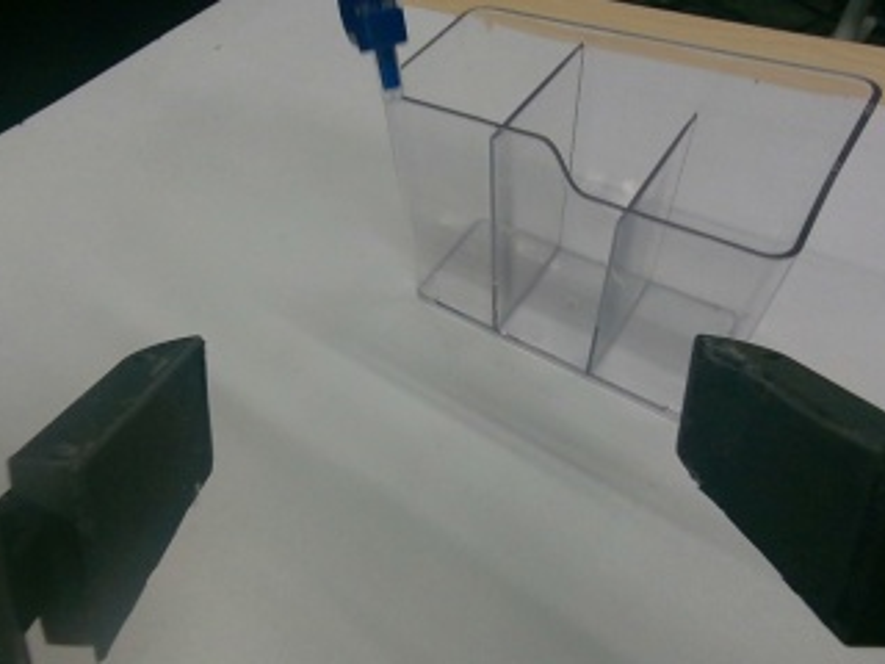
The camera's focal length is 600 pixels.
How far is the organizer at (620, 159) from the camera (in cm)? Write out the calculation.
True size ≈ 11.4 cm
Edge pixels: (520, 344), (659, 43)
Size in pixels = √((659 − 520)² + (344 − 43)²) = 332 px
Distance = focal length × true size / size in pixels = 600 × 11.4 / 332 = 20.6 cm
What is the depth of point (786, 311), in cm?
23.5
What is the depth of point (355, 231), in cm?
30.0
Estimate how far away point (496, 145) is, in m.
0.172
